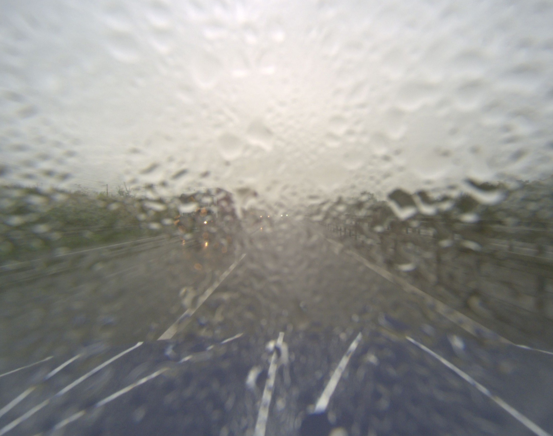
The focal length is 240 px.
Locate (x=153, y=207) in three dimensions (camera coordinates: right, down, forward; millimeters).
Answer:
(-17521, -1576, 34431)

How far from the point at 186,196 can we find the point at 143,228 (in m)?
5.11

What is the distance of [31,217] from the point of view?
16371 mm

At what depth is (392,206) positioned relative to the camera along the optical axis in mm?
61609

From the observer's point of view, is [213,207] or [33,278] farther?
[213,207]

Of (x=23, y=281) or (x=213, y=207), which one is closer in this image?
(x=23, y=281)

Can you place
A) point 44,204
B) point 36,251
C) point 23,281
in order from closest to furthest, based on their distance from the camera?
point 23,281 < point 36,251 < point 44,204

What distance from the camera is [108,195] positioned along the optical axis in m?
29.6

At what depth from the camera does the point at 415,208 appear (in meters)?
50.0

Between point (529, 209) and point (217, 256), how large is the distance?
3660 centimetres

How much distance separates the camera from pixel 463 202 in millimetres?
38667

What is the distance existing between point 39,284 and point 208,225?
13545 millimetres

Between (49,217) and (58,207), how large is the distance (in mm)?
2519

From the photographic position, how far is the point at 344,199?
2.78 metres

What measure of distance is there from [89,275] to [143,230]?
1606 cm

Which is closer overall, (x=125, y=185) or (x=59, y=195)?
(x=59, y=195)

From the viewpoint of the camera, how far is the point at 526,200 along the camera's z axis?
28402 mm

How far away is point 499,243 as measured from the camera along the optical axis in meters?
4.53

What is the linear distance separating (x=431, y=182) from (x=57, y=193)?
29462 mm

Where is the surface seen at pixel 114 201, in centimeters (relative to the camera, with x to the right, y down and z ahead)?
(-1784, -179, 2657)

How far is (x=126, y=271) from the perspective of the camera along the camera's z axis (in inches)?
278

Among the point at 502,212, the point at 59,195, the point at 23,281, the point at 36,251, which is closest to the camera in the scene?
the point at 23,281

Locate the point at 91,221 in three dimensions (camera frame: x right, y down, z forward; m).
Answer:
(-14.99, 0.27, 19.69)
